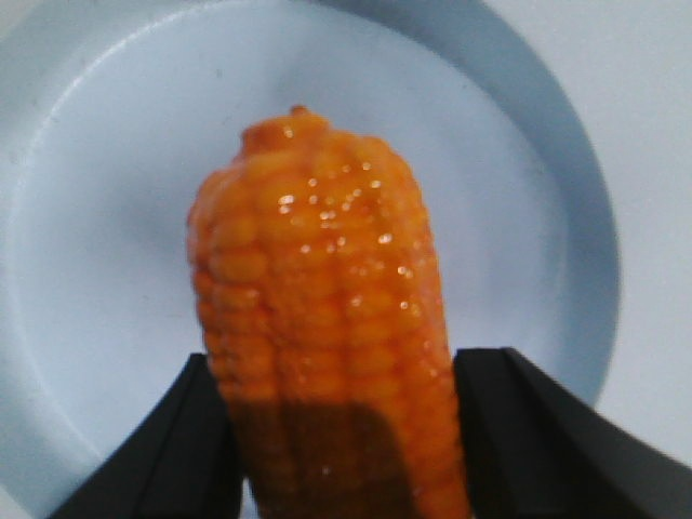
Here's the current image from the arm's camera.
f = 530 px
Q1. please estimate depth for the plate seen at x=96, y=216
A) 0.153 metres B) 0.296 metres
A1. A

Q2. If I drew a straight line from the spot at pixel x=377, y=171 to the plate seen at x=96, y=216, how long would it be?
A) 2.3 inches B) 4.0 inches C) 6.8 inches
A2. B

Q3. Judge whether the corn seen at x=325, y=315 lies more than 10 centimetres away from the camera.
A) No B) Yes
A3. A

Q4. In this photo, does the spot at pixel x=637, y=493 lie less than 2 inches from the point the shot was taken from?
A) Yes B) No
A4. B

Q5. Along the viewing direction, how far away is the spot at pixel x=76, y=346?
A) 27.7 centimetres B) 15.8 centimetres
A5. B

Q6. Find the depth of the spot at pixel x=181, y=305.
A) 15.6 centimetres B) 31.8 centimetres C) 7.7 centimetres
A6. A

